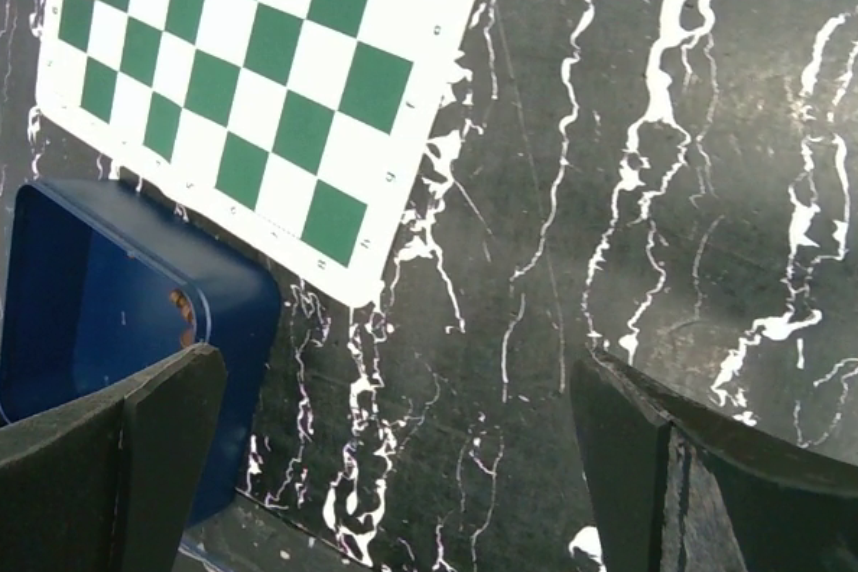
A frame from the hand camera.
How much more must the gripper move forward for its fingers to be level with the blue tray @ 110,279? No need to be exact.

21 centimetres

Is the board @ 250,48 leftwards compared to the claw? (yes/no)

Yes

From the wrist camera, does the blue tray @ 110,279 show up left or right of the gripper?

Left

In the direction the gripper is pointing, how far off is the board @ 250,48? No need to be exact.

25 centimetres

